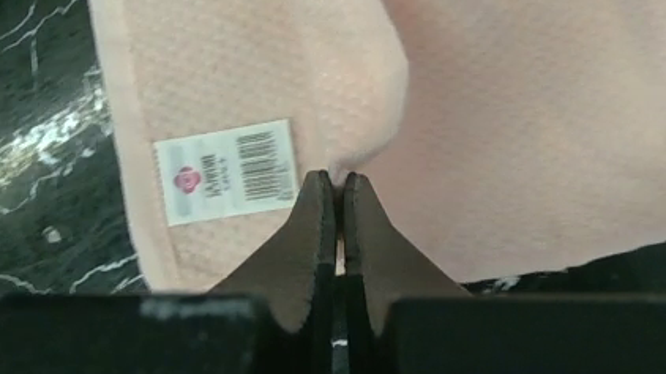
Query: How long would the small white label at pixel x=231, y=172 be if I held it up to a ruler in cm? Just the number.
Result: 4.6
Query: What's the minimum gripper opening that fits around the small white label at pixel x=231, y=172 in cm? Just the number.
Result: 3.0
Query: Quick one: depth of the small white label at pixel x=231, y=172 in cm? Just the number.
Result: 21.5
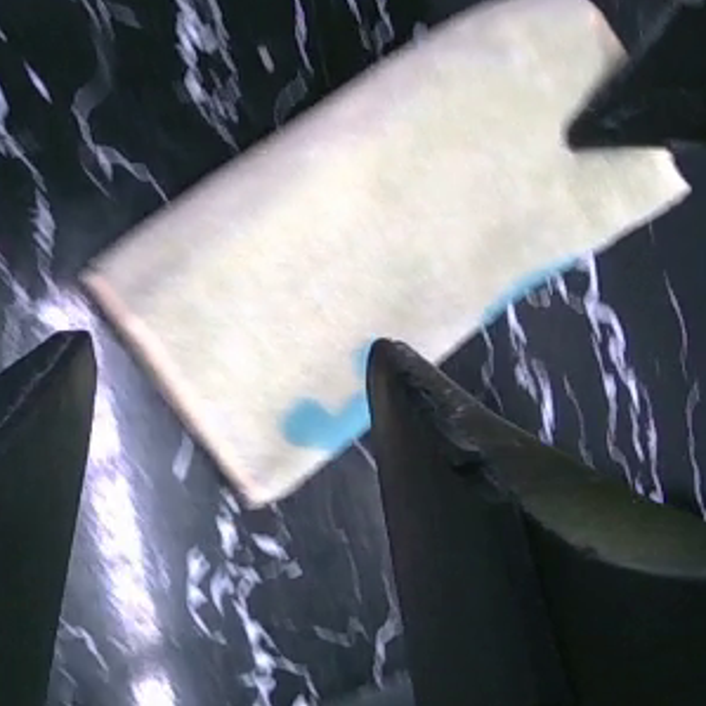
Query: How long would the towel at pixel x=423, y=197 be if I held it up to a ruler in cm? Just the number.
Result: 24.6
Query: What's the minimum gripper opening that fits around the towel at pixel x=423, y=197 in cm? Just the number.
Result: 12.1
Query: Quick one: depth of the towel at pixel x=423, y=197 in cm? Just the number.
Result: 39.4
